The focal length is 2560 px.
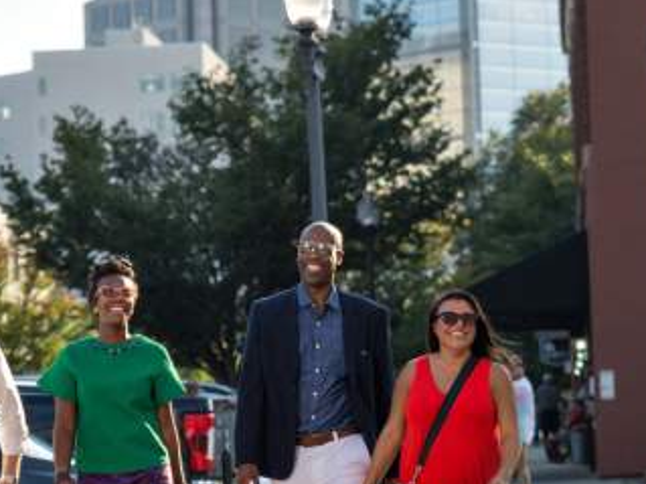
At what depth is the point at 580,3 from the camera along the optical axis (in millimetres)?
50200

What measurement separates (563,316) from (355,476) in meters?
31.2

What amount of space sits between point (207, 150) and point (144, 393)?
41.9 metres

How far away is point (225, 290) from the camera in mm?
51182

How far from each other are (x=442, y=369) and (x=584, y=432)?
3594cm

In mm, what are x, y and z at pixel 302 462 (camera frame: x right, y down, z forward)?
(-86, 944, 10990)

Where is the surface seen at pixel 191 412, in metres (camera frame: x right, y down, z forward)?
(-1.02, 1.32, 20.00)

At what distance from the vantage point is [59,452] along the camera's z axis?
1105 centimetres

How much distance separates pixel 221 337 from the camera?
2087 inches

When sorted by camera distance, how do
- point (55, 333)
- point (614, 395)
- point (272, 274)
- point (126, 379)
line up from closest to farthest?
point (126, 379) → point (614, 395) → point (272, 274) → point (55, 333)

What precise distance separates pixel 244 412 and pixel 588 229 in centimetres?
2872

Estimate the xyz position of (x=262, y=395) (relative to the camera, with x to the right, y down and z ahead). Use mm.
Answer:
(-261, 662, 11067)

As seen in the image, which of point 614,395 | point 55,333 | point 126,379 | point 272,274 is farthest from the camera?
point 55,333

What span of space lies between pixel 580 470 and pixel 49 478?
2751cm

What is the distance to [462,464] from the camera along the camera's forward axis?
10.9 m

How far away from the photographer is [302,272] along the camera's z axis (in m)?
11.1

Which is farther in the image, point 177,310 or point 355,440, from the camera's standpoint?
point 177,310

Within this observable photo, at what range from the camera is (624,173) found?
38.6 metres

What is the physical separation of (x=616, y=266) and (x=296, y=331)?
2780 cm

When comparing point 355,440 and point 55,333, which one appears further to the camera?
point 55,333

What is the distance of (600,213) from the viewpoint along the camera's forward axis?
3856 centimetres

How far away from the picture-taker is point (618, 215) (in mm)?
38521

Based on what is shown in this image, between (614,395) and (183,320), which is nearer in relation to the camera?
(614,395)
